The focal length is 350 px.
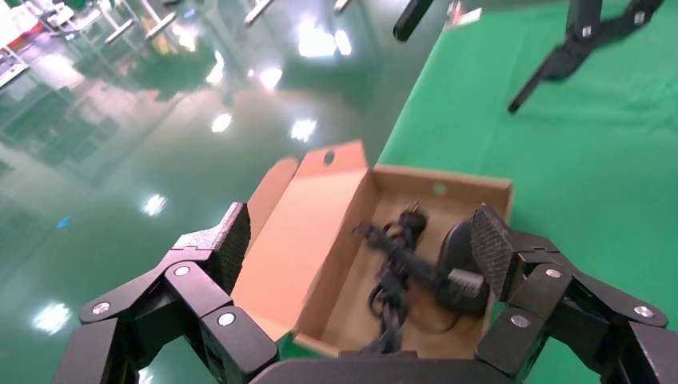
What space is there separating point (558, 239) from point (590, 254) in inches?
1.25

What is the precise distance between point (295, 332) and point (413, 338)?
0.130 meters

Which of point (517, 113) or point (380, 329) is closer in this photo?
point (380, 329)

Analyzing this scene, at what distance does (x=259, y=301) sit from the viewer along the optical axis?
43.9 centimetres

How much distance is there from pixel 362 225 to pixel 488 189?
16.5 cm

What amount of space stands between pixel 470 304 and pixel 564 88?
1.168ft

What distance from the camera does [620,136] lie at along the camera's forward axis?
42.5 centimetres

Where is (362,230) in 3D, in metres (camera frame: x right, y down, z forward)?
(0.031, 0.046, 0.475)

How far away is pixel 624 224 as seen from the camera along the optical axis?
1.196ft

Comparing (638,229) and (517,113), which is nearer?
(638,229)

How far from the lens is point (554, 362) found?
31.9cm

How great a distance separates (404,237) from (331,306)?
0.125 m

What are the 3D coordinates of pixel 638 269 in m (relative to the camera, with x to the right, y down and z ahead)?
(0.292, 0.071, 0.337)

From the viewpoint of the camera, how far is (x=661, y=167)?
38.6 centimetres

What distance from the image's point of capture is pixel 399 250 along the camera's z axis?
1.364 feet

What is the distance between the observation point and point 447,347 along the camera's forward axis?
1.174 ft

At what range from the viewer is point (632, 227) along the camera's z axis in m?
0.360

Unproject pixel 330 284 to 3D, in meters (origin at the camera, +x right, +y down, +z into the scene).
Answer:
(-0.011, 0.109, 0.429)

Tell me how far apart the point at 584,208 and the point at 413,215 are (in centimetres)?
18.9

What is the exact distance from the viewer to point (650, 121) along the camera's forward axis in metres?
0.424
